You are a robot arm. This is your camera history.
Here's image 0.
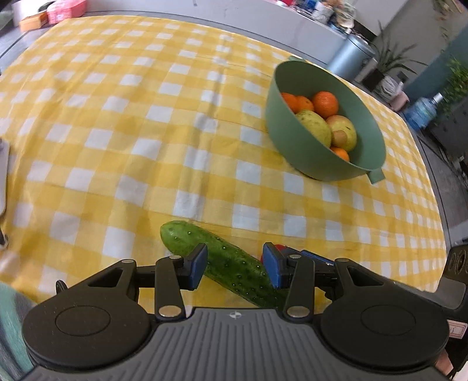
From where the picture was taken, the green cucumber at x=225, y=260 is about 17.0 cm away.
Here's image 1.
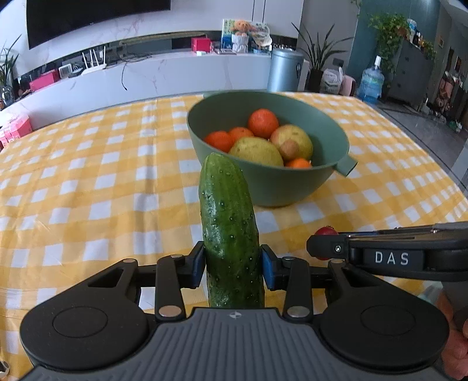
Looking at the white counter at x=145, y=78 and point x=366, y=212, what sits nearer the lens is point x=366, y=212.
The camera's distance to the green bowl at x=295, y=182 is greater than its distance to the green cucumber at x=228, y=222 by 6.4 cm.
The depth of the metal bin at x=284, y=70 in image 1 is 139.4 cm.
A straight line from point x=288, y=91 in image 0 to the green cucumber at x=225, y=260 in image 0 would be 26.6 cm long.
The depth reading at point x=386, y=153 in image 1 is 38.4 cm.
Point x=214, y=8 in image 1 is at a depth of 126.7 cm.
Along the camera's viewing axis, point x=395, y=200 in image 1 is 28.3 cm out.
